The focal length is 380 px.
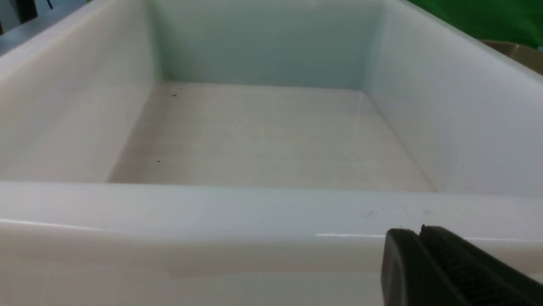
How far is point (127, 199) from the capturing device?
15.1 cm

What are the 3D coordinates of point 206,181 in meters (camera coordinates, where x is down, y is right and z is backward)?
(0.024, -0.068, -0.387)

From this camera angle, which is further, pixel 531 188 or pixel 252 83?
pixel 252 83

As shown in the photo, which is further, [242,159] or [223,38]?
[223,38]

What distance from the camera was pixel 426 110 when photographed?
1.383 feet

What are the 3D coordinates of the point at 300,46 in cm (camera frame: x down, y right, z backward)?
(-16.6, 4.0, -57.4)

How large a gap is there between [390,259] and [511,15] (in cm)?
64.4

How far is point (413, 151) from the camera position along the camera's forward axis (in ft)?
1.454

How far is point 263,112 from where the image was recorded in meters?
0.519

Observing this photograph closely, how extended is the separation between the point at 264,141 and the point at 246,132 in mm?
29

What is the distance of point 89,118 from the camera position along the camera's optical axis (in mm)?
339

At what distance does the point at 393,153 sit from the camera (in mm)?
456

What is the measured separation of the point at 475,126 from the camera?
340mm

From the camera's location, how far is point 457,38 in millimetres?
382

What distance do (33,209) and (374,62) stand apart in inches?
20.46

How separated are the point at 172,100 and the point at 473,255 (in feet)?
1.579

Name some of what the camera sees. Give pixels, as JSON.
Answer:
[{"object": "white tub", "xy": [255, 203]}]
